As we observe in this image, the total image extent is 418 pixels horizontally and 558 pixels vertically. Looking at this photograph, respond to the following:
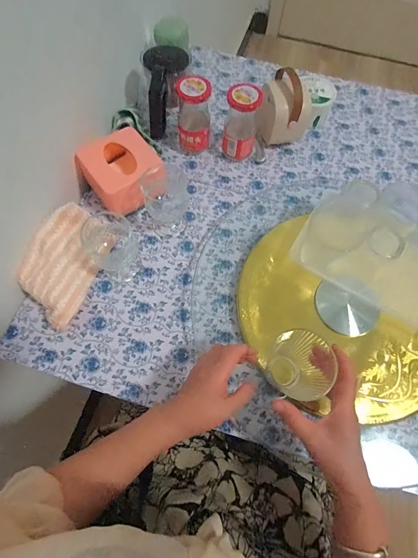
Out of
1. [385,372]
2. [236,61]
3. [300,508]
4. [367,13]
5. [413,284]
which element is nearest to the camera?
[300,508]

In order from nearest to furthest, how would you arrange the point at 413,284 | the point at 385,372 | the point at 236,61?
1. the point at 385,372
2. the point at 413,284
3. the point at 236,61

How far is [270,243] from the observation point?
0.497 metres

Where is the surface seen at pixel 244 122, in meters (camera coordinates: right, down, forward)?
(0.063, -0.277, 0.535)

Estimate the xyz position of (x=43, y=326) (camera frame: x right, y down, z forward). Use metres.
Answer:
(-0.250, 0.071, 0.458)

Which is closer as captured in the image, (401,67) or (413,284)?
(413,284)

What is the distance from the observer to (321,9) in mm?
1646

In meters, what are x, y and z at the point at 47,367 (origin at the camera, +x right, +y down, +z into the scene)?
(-0.232, 0.127, 0.435)

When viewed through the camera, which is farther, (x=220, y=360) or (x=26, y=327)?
(x=26, y=327)

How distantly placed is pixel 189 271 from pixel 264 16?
1860 millimetres

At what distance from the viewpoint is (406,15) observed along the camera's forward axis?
5.239ft

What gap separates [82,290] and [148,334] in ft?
0.381

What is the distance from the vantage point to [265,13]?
163.8 cm

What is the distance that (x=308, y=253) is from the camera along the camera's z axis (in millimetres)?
459

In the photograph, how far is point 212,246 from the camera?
0.518 meters

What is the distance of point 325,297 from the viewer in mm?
475

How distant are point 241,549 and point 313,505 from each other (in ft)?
0.382

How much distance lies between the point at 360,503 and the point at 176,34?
76.2 cm

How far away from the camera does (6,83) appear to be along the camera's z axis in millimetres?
381

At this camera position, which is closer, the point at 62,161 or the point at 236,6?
the point at 62,161

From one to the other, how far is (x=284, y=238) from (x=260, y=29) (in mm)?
1788

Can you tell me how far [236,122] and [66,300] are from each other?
41.3 centimetres

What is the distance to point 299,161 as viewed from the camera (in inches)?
23.92
